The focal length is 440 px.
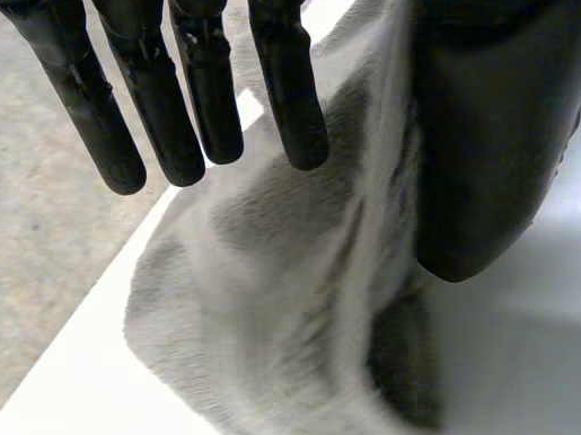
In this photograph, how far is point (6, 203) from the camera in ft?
1.670

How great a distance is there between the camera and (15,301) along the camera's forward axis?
511mm

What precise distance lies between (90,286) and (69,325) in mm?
55

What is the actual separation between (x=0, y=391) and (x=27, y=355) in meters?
0.048

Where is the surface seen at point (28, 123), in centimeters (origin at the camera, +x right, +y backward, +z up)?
(-31.7, -52.4, 11.4)

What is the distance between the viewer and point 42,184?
1.739ft

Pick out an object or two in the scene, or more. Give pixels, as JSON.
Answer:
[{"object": "towel", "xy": [285, 323]}]

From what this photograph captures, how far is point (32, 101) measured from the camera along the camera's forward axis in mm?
526

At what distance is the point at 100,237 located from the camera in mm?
564

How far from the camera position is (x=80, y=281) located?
0.550 m

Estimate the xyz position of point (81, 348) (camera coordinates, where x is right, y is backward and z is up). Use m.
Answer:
(-0.215, -0.443, -0.135)

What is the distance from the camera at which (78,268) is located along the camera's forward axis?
0.549 metres

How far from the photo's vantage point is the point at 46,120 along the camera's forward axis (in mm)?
534
